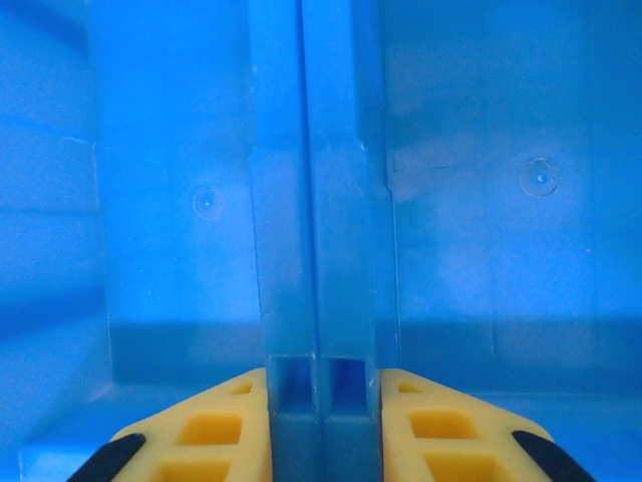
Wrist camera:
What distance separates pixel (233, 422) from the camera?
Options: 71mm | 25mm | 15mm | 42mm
71mm
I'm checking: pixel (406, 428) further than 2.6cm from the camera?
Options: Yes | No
Yes
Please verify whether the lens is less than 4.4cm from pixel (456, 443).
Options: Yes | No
No
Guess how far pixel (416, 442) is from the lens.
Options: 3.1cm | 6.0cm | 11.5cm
6.0cm
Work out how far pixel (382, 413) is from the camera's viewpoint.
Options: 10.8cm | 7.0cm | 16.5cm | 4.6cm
7.0cm
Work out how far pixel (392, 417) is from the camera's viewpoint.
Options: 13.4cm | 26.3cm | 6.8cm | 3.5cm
6.8cm
